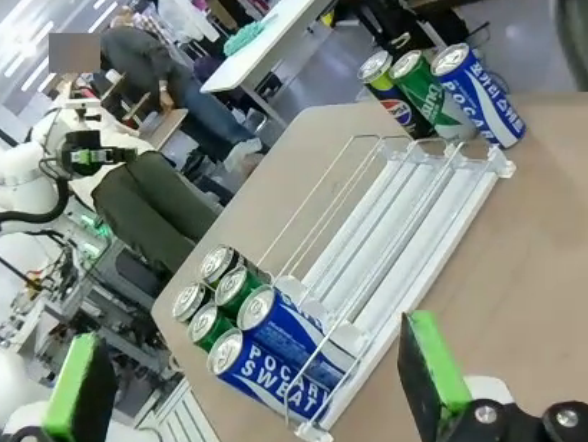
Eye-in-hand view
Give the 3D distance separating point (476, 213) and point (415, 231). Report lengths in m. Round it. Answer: 0.08
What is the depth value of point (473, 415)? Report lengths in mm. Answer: 107
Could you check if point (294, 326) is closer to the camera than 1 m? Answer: yes
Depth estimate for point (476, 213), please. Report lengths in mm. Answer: 562
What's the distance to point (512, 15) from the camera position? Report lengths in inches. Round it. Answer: 99
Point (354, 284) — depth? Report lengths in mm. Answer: 639
